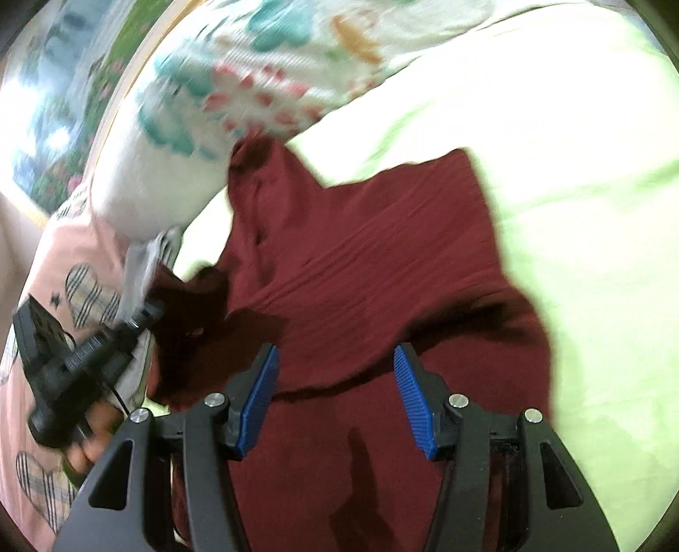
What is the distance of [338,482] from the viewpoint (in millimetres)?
149

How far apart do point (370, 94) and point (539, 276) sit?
15.89 inches

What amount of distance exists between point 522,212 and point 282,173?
1.120 feet

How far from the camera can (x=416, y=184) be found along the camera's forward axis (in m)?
0.234

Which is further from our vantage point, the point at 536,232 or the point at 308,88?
the point at 308,88

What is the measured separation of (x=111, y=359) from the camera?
17.6 cm

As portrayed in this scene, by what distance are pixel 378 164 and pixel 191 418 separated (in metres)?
0.321

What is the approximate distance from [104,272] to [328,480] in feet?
2.809

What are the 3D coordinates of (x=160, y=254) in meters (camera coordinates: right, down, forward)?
(-0.451, -0.057, 0.567)

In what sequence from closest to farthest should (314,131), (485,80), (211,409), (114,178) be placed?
(211,409) → (485,80) → (314,131) → (114,178)

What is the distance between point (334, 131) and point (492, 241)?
13.25 inches

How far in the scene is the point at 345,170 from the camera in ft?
1.115

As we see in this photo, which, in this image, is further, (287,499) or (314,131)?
(314,131)

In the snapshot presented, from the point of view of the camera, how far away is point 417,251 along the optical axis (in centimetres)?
20.5

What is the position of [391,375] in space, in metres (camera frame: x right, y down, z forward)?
(0.036, 0.067, 0.171)

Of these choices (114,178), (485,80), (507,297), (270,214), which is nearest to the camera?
(507,297)

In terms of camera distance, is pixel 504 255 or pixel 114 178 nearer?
pixel 504 255

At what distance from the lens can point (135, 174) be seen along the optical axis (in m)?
0.484

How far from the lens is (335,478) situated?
151 mm

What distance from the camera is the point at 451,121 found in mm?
248

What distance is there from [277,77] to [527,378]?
1.733 ft

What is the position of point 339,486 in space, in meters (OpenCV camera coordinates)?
(0.001, 0.148, 0.146)

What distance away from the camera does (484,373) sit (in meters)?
0.123
